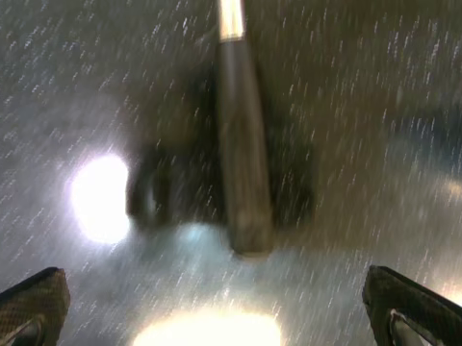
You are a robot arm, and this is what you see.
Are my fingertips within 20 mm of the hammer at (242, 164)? No
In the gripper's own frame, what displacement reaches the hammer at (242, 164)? Right 8 mm, up 24 mm, forward 28 mm
